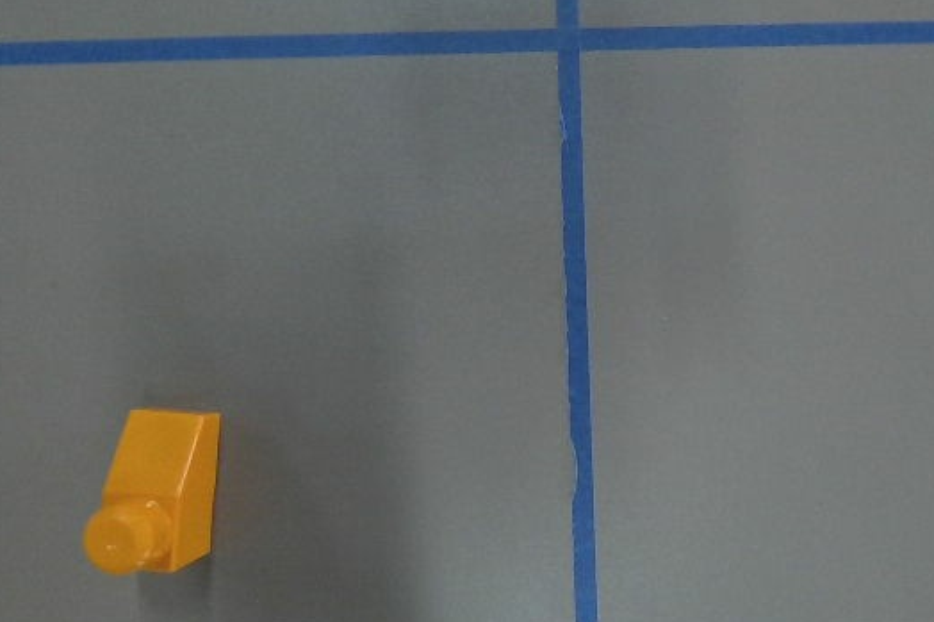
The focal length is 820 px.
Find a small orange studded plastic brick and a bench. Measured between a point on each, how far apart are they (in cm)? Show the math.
Small orange studded plastic brick: at (154, 492), depth ≈ 33.2 cm
Bench: at (843, 498), depth ≈ 37.7 cm
Difference across the image ≈ 29.3 cm
Depth difference = 37.7 - 33.2 = 4.5 cm
Total distance = sqrt(difference across the image^2 + depth difference^2) = sqrt(29.3^2 + 4.5^2) = 29.6 cm
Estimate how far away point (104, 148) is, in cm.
36.1
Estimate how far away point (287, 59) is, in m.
0.364
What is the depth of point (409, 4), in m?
0.365
